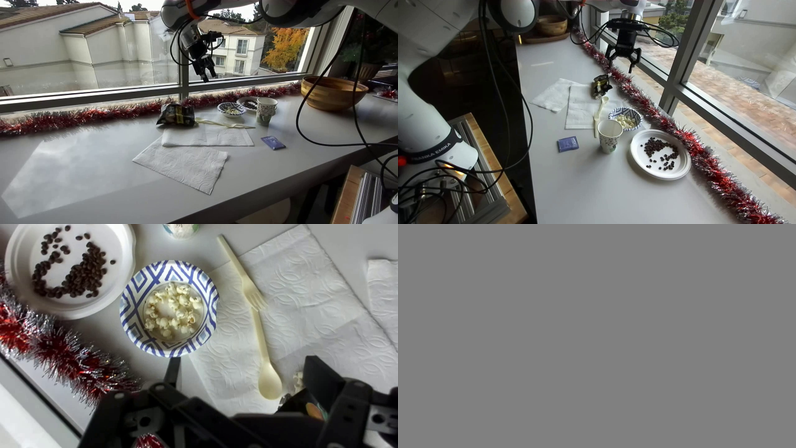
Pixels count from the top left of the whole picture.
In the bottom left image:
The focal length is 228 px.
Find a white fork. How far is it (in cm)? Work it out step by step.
Location: (247, 283)
Endpoints: (239, 261), (276, 399)
Size in the image = sqrt((276 - 239)^2 + (399 - 261)^2) = 143 px
True size: about 22.7 cm
Depth = focal length * true size / size in the image = 228 * 22.7 / 143 = 36.2 cm
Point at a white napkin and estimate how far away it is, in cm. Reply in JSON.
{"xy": [295, 283], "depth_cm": 37.2}
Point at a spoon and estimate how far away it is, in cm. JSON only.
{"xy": [270, 381], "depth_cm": 34.0}
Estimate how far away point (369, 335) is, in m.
0.351
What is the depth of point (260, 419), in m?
0.094
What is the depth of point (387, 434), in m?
0.113
